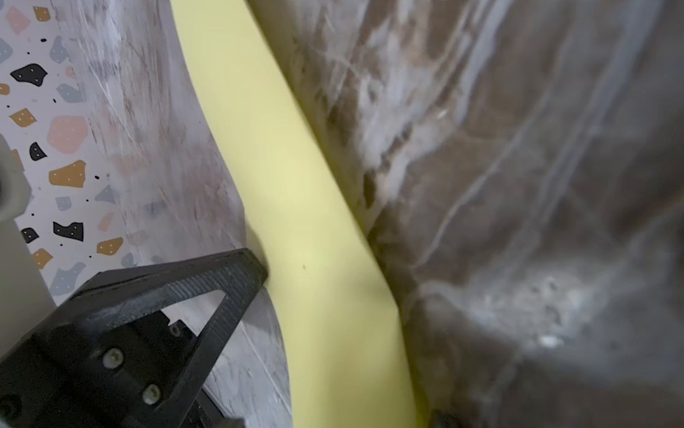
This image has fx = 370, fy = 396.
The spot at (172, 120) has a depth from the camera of 21 cm.
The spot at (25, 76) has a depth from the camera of 57 cm.
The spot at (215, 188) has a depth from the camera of 19 cm.
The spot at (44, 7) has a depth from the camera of 59 cm.
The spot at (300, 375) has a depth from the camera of 13 cm.
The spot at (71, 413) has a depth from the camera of 14 cm.
